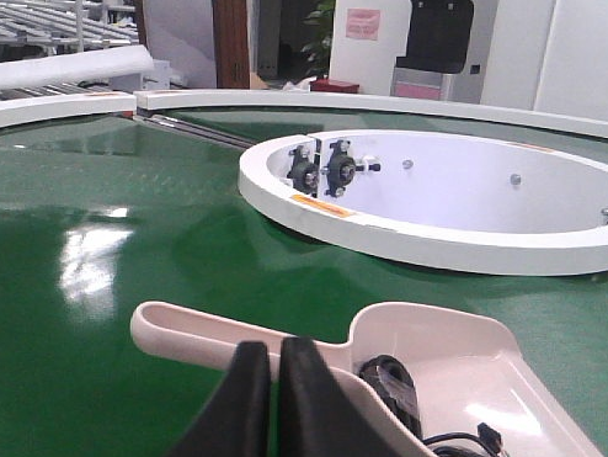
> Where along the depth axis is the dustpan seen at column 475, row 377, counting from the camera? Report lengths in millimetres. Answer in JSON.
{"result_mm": 449}
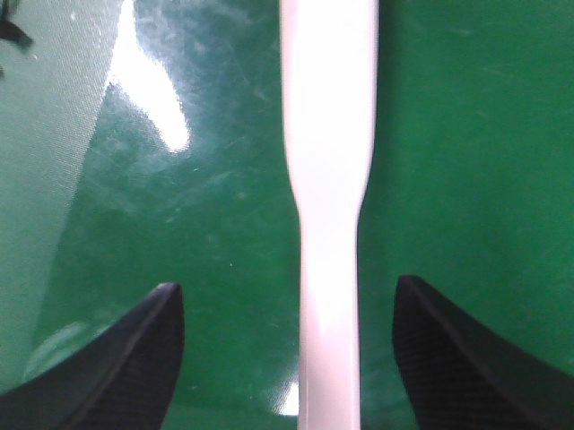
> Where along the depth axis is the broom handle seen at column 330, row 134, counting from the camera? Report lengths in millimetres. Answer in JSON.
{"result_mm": 189}
